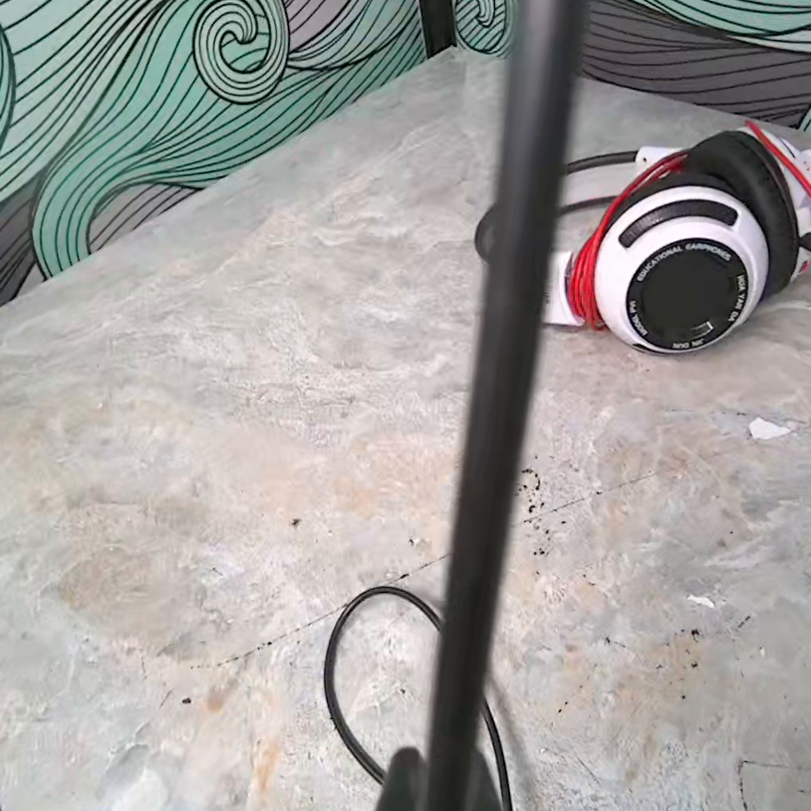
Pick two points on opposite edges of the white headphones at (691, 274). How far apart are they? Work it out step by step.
Real size ~ 13.3 cm
Opposite edges: (663, 148), (708, 345)
Size in the image = sqrt((708 - 663)**2 + (345 - 148)**2) = 202 px
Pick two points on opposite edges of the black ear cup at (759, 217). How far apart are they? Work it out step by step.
Real size ~ 9.1 cm
Opposite edges: (704, 140), (795, 266)
Size in the image = sqrt((795 - 704)**2 + (266 - 140)**2) = 155 px
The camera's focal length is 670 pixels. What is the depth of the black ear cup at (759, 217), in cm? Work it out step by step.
Depth = focal length * real size / size in the image = 670 * 9.1 / 155 = 39.3 cm
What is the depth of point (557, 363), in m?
0.444
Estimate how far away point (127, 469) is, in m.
0.439
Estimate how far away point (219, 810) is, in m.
0.295
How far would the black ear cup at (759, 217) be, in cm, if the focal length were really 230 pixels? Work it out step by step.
Depth = focal length * real size / size in the image = 230 * 9.1 / 155 = 13.5 cm
